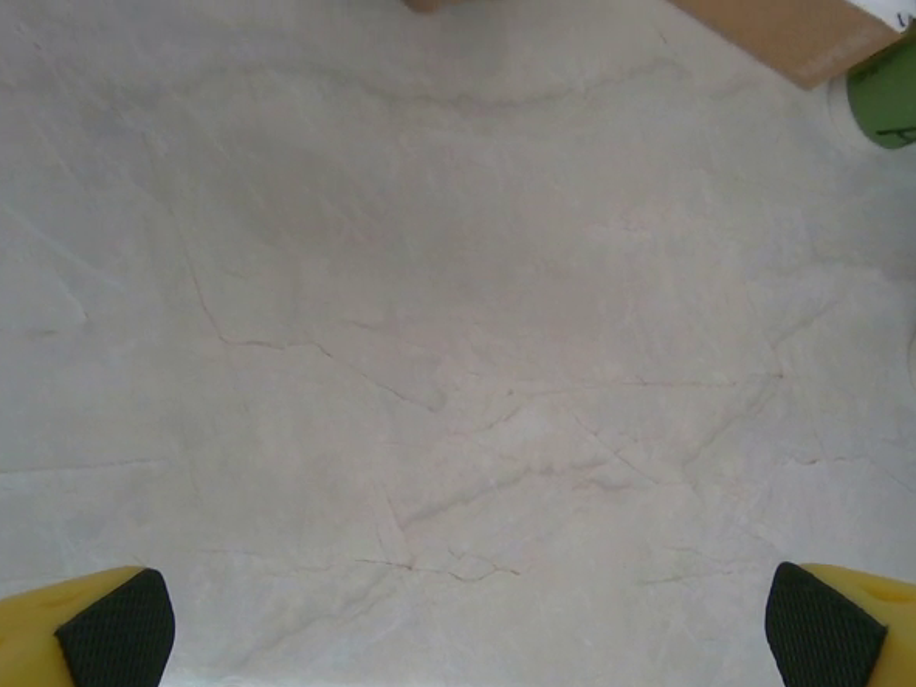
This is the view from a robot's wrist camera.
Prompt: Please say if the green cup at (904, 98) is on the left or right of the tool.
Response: right

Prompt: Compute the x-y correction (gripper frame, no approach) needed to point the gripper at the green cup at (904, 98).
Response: right 25.0 cm and up 6.0 cm

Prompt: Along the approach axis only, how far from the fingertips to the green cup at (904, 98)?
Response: 30.6 cm

